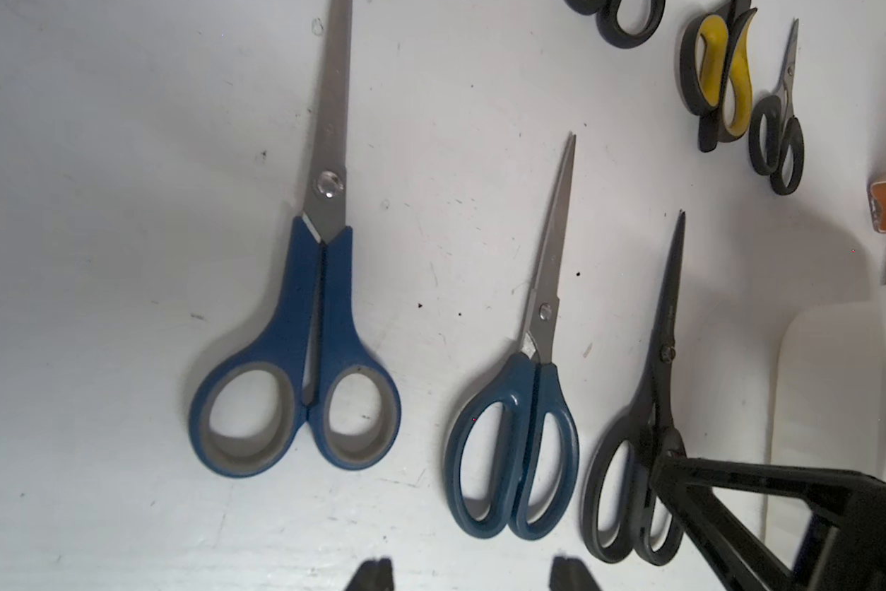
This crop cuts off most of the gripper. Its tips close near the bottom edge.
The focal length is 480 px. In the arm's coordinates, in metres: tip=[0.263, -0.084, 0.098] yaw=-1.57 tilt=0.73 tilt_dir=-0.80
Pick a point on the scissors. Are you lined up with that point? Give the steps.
Scissors: at (319, 239)
Where the gripper would land if lowered vertically: (350, 469)
Error right in the image: about -0.009 m
Error up in the image: about 0.074 m
Image right, in the arm's axes = (cos(yaw), sin(yaw)) = (cos(-1.57), sin(-1.57)) = (0.001, -1.000)
Image up, in the arm's axes = (-sin(yaw), cos(yaw)) = (1.000, 0.001)
Move = error right * image right + error up * image up = -0.009 * (0.001, -1.000) + 0.074 * (1.000, 0.001) = (0.074, 0.009) m
Goal = tip + move = (0.263, -0.084) + (0.074, 0.009) = (0.337, -0.075) m
Length of the move = sqrt(0.074^2 + 0.009^2) = 0.075 m
Lined up (within 0.02 m)? 0.075 >= 0.02, so no
